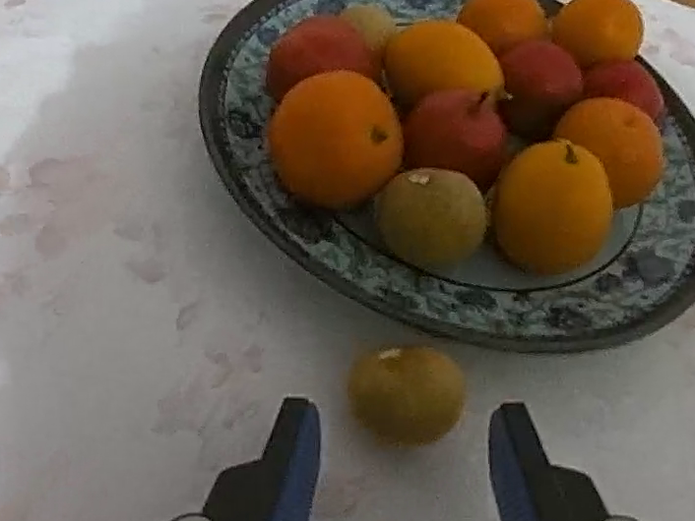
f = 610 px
Prompt: Can you estimate how wide the brown-green fruit at (x=405, y=391) actually is (m)? Answer in JSON.
Response: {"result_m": 0.024}

Prompt: How far is the brown-green fruit at (x=405, y=391) from where the picture was taken (m)? Answer in JSON.
Response: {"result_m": 0.119}

Prompt: For this image, determine the depth of the patterned plate at (x=657, y=262). Report lengths in m. Answer in JSON.
Response: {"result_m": 0.172}

